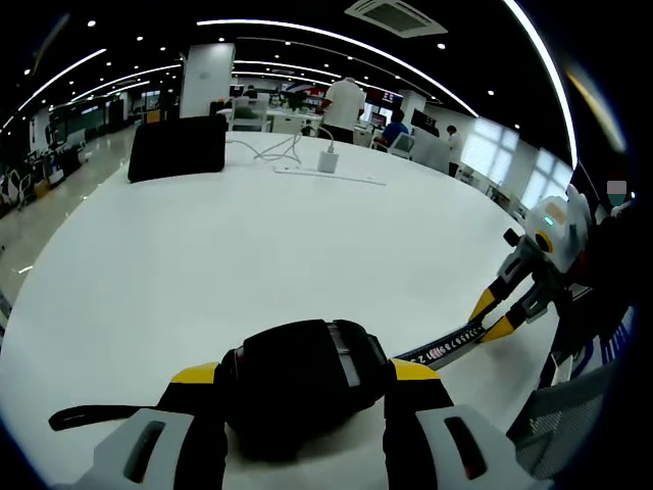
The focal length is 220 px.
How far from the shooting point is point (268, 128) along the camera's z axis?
2.714 metres

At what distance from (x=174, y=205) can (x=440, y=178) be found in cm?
114.4

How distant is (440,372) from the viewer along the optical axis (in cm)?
15.6

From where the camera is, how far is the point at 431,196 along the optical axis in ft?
1.905

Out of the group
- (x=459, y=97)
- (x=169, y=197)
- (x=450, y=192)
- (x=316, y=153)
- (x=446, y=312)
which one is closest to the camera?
(x=446, y=312)

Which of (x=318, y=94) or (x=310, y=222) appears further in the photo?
(x=318, y=94)

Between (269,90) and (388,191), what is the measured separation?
19.210 ft

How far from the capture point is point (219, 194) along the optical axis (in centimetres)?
31.6

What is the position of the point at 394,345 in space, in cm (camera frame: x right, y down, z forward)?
(7.1, 7.9, 17.4)

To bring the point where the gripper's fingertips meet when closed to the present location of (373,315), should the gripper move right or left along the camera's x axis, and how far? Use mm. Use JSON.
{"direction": "right", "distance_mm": 53}

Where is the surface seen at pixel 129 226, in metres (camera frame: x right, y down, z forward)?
(-0.258, -0.044, 0.216)

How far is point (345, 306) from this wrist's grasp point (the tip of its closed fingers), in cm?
8.8

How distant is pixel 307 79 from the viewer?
4535 millimetres

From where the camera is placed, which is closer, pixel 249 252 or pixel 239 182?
pixel 249 252

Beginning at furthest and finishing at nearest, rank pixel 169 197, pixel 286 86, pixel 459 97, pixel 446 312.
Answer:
pixel 286 86
pixel 459 97
pixel 169 197
pixel 446 312

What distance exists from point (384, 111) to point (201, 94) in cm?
381.1

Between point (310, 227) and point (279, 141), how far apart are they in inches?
22.95

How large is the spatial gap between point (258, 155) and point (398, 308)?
500 mm

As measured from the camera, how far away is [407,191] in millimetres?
543

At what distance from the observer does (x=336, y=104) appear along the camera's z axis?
208.6cm

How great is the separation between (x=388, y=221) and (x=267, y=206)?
0.666 feet

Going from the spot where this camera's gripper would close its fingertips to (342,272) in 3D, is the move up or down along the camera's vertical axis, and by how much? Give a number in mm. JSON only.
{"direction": "up", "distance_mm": 43}

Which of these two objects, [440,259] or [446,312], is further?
[440,259]

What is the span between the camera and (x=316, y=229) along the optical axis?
289 millimetres

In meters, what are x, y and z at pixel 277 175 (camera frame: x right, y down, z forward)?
(-0.078, -0.169, 0.418)

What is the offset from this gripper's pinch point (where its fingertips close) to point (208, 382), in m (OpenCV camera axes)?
(-0.050, -0.004, -0.041)

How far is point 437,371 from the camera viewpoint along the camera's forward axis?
0.157 metres
